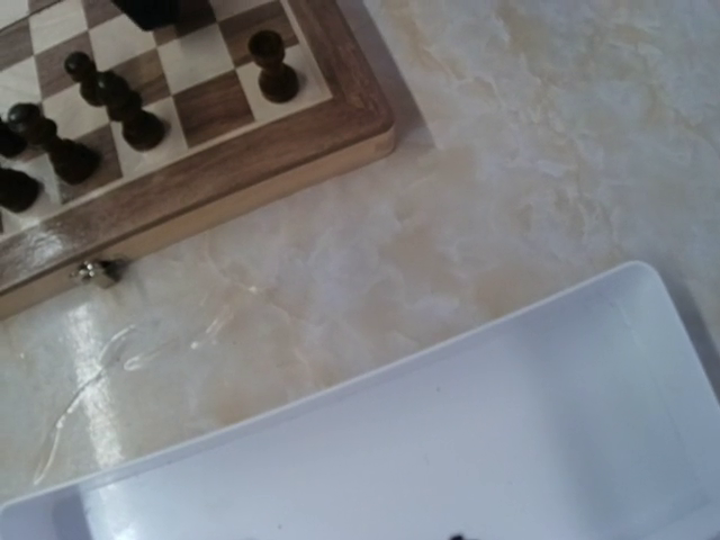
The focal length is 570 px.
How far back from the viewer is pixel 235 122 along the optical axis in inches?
9.29

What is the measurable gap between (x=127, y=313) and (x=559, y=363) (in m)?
0.185

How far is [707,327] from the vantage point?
8.82 inches

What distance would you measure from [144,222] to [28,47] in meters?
0.126

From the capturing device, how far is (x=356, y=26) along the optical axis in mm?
275

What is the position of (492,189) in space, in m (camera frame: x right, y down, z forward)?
(0.060, -0.035, 0.247)

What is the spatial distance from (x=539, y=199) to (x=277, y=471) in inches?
6.27

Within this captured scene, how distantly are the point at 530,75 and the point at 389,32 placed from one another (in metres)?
0.072

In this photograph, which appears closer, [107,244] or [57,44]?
[107,244]

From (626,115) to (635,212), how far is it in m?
0.050

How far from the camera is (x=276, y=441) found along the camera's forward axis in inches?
8.77

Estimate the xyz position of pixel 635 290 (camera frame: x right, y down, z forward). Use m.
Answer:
(0.114, 0.008, 0.219)

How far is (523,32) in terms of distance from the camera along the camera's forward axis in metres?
0.269

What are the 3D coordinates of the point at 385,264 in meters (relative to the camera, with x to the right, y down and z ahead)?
(0.013, -0.002, 0.241)

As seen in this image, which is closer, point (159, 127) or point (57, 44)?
point (159, 127)

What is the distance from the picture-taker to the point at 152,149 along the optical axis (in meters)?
0.235

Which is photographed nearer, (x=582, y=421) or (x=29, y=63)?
(x=582, y=421)

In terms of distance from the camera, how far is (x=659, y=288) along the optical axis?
0.194 m

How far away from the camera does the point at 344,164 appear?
0.245m

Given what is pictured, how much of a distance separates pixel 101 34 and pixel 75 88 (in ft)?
0.103

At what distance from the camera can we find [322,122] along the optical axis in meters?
0.233
